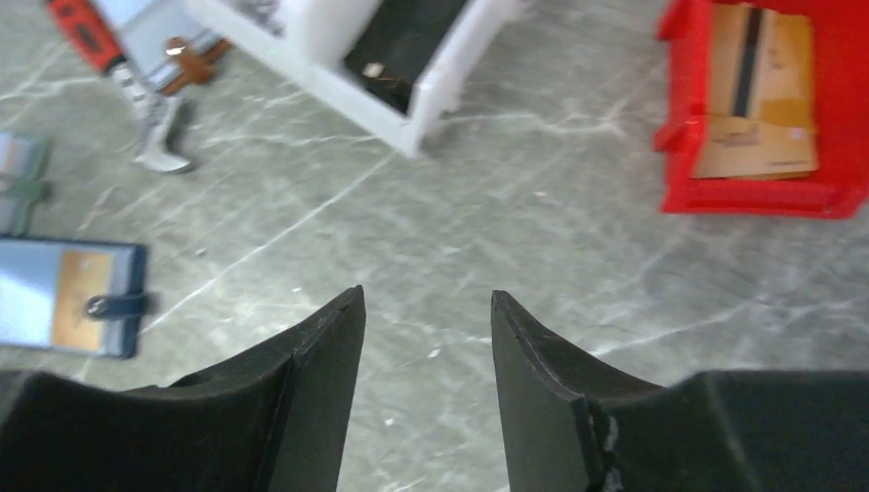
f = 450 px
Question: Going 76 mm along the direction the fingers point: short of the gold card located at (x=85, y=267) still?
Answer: yes

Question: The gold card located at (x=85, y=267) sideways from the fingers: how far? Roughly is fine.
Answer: left 32 cm

